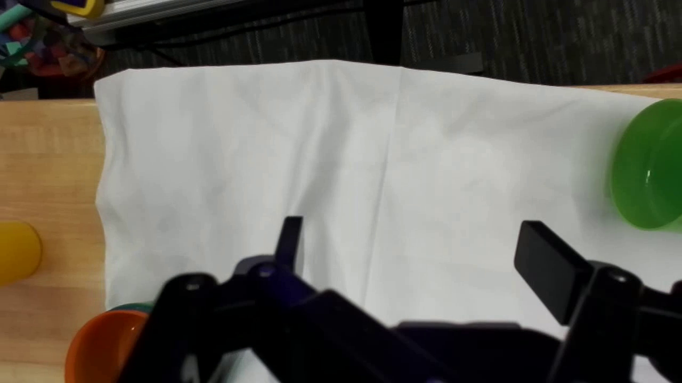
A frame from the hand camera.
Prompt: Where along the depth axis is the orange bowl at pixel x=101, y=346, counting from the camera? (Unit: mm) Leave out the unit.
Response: 337

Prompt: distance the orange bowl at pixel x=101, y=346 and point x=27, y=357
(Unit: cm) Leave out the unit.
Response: 13.6

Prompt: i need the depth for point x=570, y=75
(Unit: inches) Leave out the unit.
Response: 50.8

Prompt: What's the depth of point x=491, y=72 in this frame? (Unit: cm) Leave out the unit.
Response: 132.4

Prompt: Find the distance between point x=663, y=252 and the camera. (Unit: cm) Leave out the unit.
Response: 30.6

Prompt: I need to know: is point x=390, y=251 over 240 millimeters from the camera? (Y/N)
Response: Y

